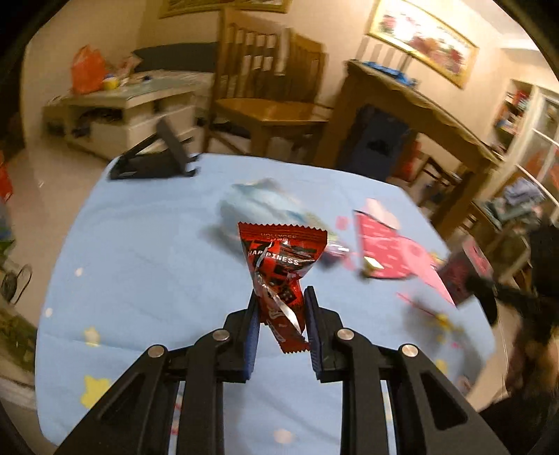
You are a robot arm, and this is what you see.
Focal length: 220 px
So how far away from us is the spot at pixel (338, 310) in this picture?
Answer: ~20.3 cm.
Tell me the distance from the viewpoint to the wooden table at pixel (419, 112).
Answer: ~61.9 cm.
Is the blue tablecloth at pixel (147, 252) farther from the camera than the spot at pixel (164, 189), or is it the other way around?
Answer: The spot at pixel (164, 189).
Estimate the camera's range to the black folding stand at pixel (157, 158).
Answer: ~28.0 cm.
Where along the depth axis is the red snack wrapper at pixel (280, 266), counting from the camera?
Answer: ~9.3 cm.
